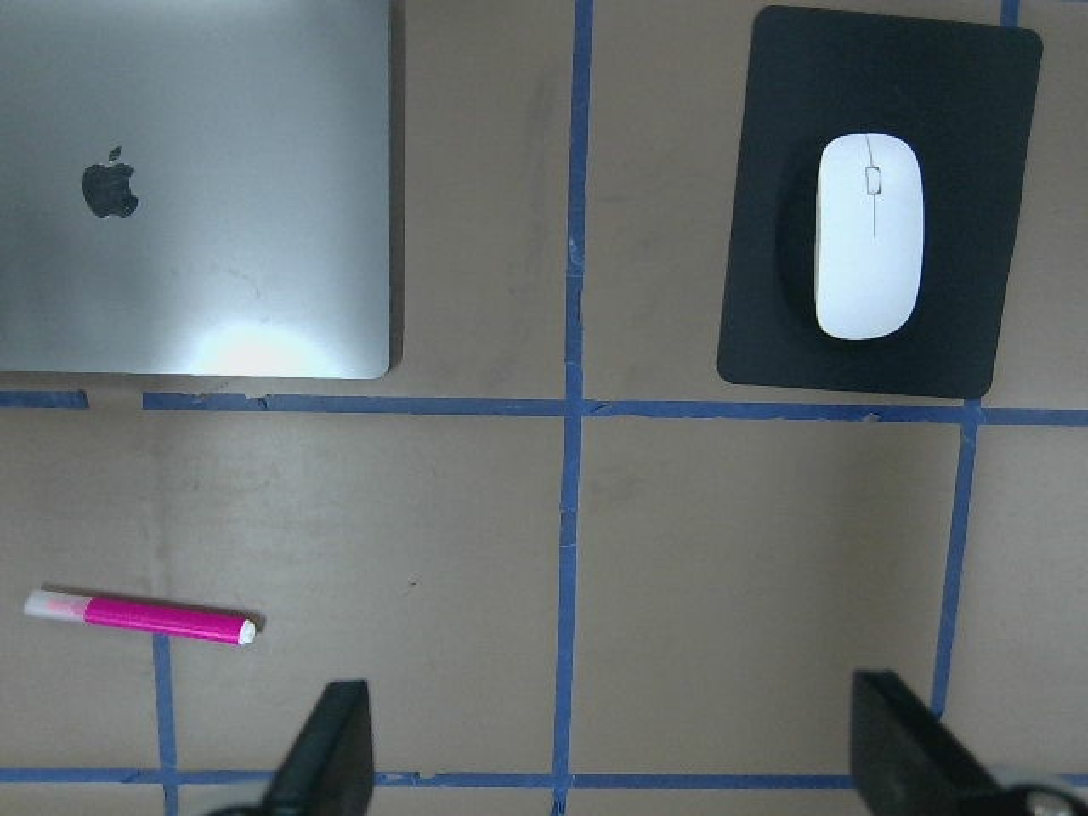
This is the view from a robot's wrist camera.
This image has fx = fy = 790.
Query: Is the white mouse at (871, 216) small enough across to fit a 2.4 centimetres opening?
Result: No
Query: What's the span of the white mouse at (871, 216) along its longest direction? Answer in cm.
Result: ~11.2 centimetres
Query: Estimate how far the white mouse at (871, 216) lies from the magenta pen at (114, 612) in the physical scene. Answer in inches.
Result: ~19.2 inches
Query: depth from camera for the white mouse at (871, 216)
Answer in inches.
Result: ~16.7 inches
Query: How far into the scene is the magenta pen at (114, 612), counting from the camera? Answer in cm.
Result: ~46.5 centimetres
